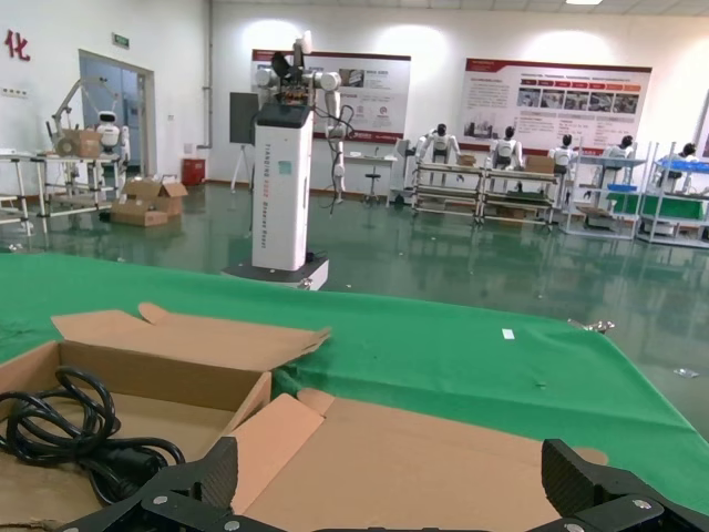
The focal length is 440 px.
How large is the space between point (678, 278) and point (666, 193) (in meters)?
1.624

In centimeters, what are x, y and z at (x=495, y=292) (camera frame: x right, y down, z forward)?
(110.4, 18.7, 345.1)

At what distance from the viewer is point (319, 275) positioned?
285.0 centimetres

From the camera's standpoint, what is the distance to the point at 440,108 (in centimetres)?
643.2

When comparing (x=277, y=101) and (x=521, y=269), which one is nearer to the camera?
(x=277, y=101)

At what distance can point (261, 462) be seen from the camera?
34.1cm

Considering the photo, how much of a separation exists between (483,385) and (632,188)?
6090 mm

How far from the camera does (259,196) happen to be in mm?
2552

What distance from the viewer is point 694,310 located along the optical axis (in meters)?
3.311

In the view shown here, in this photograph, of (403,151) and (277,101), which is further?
(403,151)

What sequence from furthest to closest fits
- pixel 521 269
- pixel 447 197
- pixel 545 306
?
pixel 447 197, pixel 521 269, pixel 545 306

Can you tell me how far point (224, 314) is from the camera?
0.719 meters

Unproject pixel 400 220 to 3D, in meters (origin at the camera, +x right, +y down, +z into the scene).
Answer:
(0.575, -0.641, 5.757)

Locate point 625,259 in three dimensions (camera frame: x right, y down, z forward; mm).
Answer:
(2901, -93, 4652)

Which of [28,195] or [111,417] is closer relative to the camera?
[111,417]

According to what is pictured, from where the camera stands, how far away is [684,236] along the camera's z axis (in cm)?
548.1

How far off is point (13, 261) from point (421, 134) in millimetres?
6208

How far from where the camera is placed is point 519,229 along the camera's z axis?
5.677m

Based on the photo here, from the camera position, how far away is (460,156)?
20.470 ft

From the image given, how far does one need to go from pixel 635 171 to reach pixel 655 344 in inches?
158.67

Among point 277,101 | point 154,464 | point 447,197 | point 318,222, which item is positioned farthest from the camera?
point 447,197

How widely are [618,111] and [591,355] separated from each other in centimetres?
679.1

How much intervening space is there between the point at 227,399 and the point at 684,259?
5.763 m
